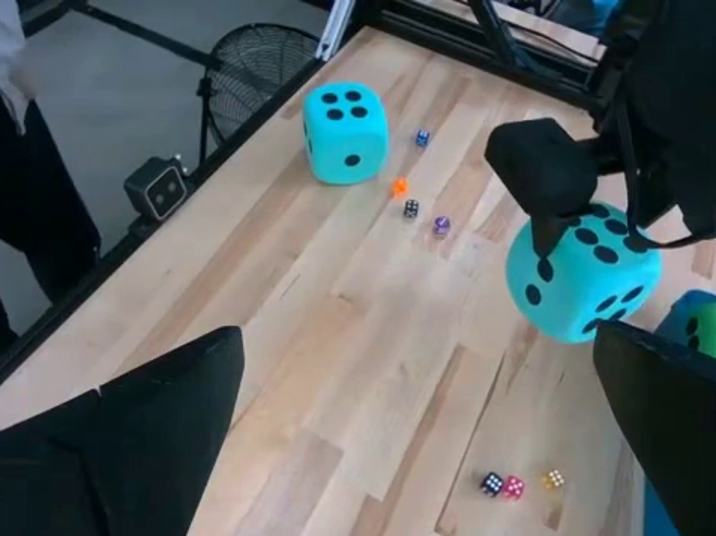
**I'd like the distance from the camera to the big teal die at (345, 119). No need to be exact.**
50 centimetres

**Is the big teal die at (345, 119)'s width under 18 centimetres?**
yes

